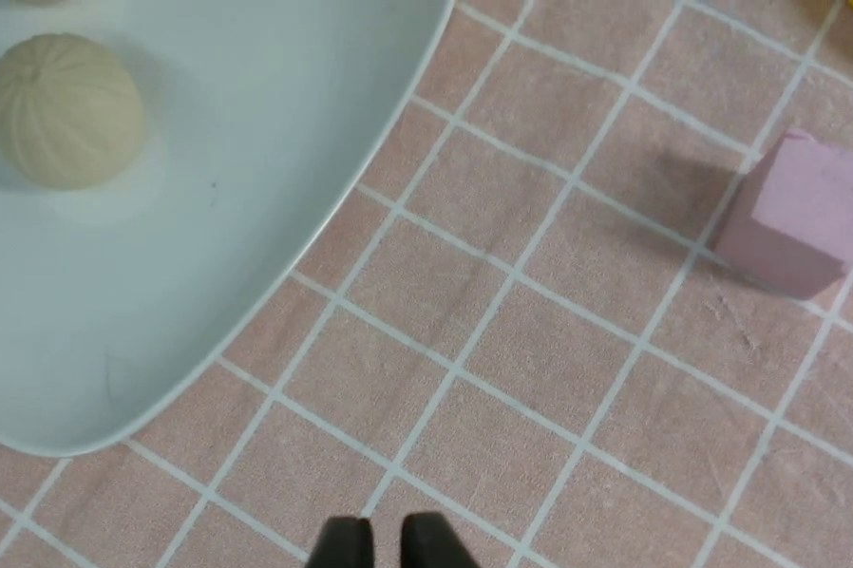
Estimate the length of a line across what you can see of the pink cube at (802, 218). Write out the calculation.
Actual size ~ 4.7 cm
Opposite edges: (772, 286), (835, 148)
Size in the image = sqrt((835 - 772)**2 + (286 - 148)**2) = 152 px
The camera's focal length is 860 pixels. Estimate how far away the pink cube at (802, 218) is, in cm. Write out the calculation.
Depth = focal length * actual size / size in the image = 860 * 4.7 / 152 = 26.6 cm
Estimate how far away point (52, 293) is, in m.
0.301
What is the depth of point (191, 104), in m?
0.315
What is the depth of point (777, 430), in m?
0.281
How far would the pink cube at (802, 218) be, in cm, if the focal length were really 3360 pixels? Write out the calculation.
Depth = focal length * actual size / size in the image = 3360 * 4.7 / 152 = 103.9 cm
